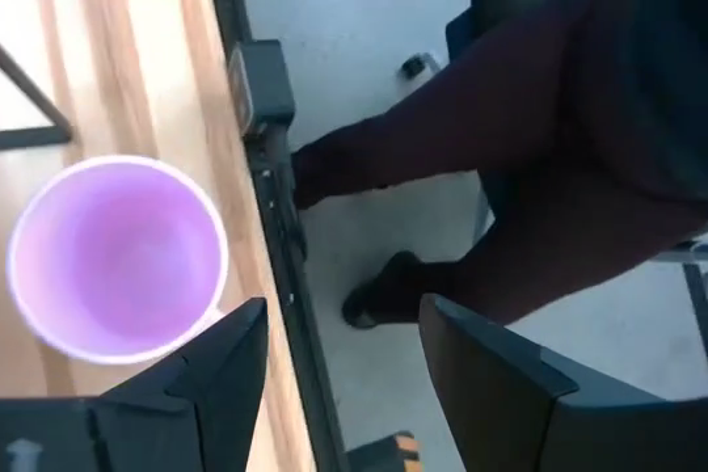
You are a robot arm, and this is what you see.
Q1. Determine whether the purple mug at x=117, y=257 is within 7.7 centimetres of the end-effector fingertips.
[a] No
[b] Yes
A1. a

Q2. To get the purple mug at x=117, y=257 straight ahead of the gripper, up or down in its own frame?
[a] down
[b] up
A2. a

